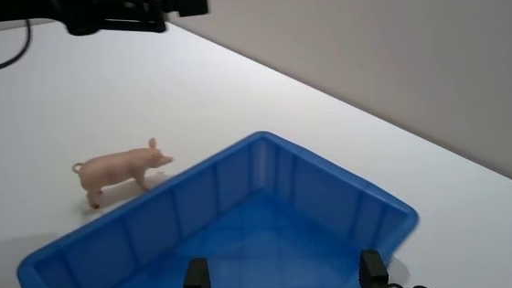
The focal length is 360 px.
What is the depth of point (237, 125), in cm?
51.0
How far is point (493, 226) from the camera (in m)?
0.382
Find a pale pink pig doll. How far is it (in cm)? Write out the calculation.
Location: (120, 170)
Edges: (82, 187), (167, 156)
Span in pixels = √((167 − 82)² + (187 − 156)²) = 90 px
True span ≈ 9.0 cm
Depth = focal length × true span ÷ span in pixels = 360 × 9.0 ÷ 90 = 36.0 cm
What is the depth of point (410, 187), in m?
0.425
